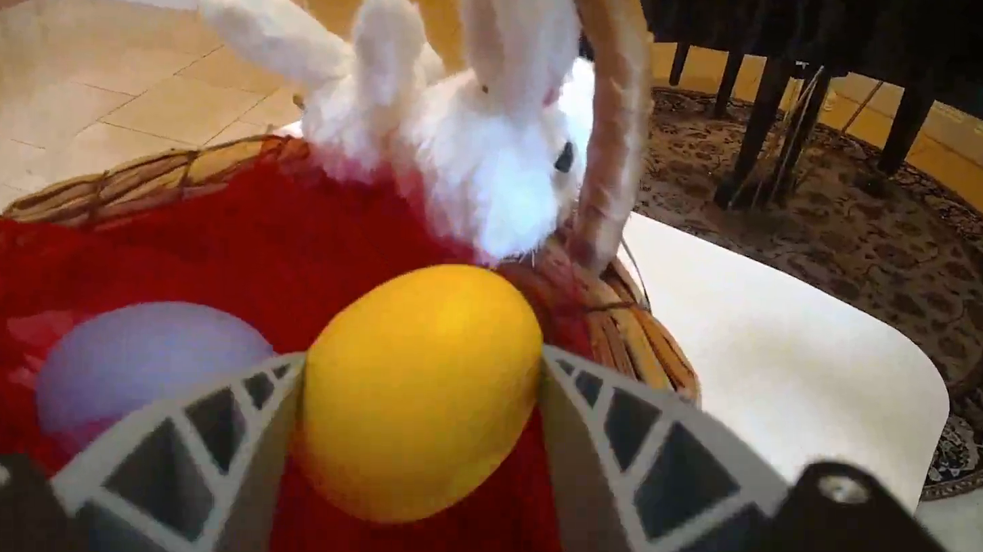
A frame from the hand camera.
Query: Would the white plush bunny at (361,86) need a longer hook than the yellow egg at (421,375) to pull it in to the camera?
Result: yes
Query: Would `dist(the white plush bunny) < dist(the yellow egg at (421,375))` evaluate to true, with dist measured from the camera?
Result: no
